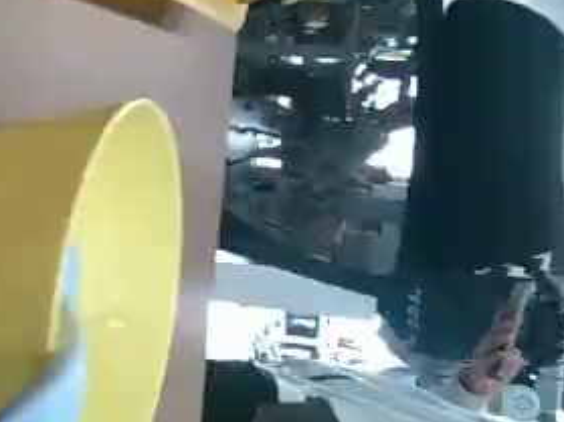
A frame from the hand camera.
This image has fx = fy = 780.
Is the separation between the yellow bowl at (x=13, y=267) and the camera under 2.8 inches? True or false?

false

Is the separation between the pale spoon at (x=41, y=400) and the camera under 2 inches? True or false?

false

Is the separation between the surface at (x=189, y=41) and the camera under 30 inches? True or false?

true

